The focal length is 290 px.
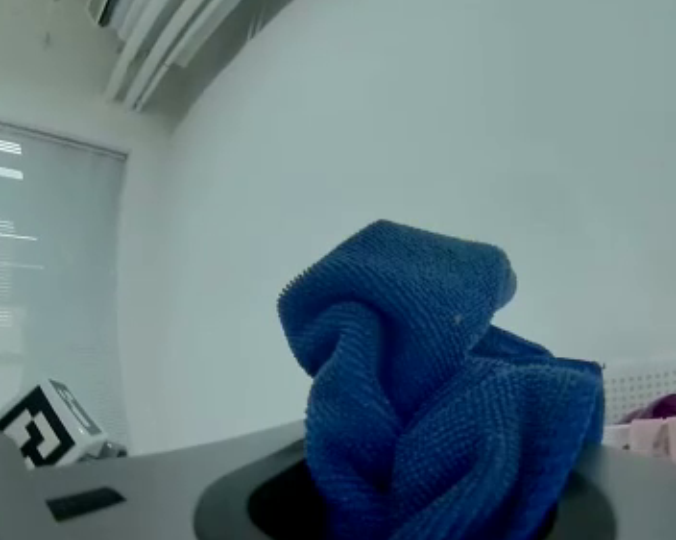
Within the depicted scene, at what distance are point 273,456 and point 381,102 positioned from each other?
84.1 cm

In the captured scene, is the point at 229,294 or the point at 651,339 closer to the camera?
the point at 651,339

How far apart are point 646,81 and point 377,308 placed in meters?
0.703

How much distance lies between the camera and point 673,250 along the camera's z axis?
11.01 inches

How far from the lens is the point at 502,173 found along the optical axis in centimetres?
50.1

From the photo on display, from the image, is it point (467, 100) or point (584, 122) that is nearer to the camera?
point (584, 122)

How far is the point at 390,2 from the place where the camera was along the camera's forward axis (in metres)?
0.743

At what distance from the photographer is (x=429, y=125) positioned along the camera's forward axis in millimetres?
623

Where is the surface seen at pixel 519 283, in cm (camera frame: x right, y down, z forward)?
(33.4, 2.7, 46.9)

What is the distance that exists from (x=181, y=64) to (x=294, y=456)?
2.405 metres

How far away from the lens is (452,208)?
1.884ft

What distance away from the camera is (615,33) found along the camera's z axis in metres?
0.322

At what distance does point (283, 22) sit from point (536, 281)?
1585 millimetres

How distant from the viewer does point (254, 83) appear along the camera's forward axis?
1258 millimetres

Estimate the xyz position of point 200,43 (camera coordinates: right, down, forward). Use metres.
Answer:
(-0.940, -1.405, 1.551)

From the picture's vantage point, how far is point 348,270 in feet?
0.274

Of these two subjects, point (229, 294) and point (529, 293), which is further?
point (229, 294)

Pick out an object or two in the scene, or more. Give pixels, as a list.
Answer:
- cloth (434, 425)
